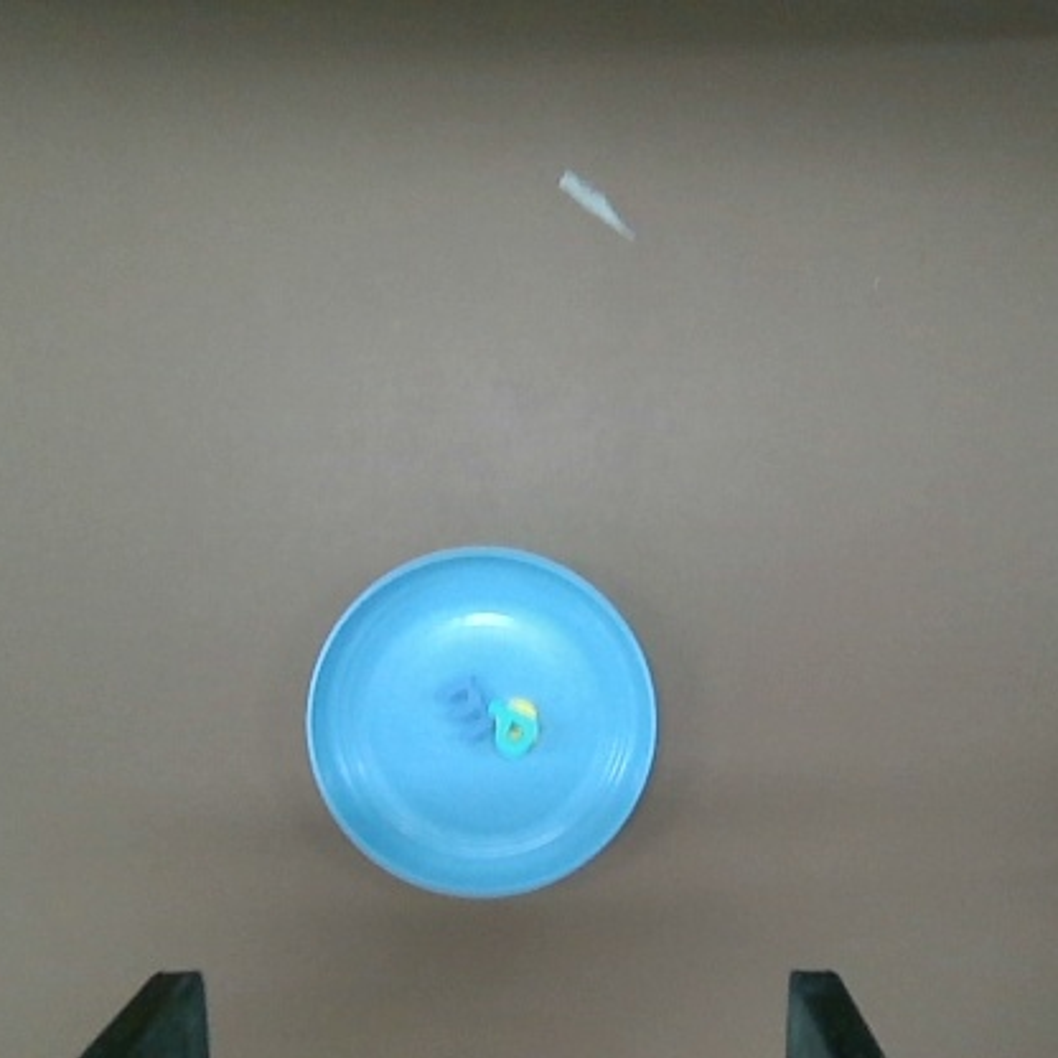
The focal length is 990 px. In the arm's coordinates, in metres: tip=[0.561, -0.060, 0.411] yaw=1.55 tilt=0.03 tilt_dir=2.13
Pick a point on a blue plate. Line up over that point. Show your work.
Blue plate: at (415, 789)
Going straight down, the gripper lands at: (525, 679)
Offset right in the image ~ -0.065 m
Offset up in the image ~ -0.062 m
Image right, in the arm's axes = (cos(yaw), sin(yaw)) = (cos(1.55), sin(1.55)) = (0.021, 1.000)
Image up, in the arm's axes = (-sin(yaw), cos(yaw)) = (-1.000, 0.021)
Move = offset right * image right + offset up * image up = -0.065 * (0.021, 1.000) + (-0.062) * (-1.000, 0.021) = (0.061, -0.066) m
New position = tip + move = (0.561, -0.060) + (0.061, -0.066) = (0.622, -0.126) m
Length of the move = sqrt(0.061**2 + (-0.066)**2) = 0.090 m
Lined up to begin with (within 0.02 m)? 0.090 >= 0.02, so no
